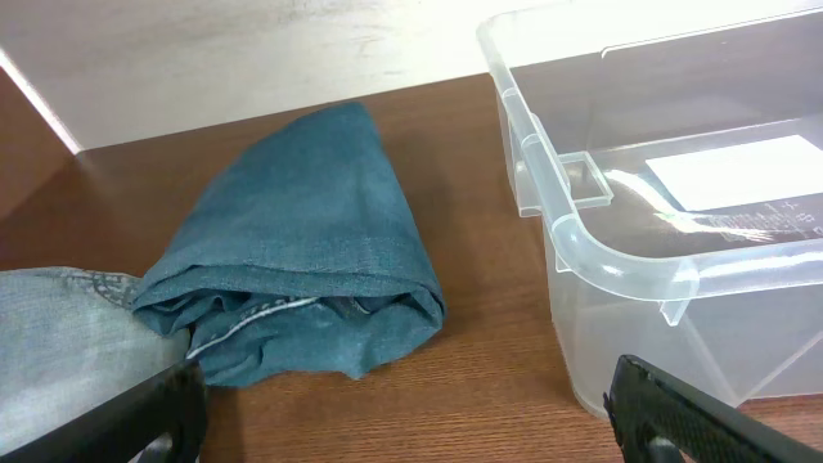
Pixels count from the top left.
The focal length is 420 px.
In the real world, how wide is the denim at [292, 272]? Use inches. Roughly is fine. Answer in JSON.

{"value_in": 7}

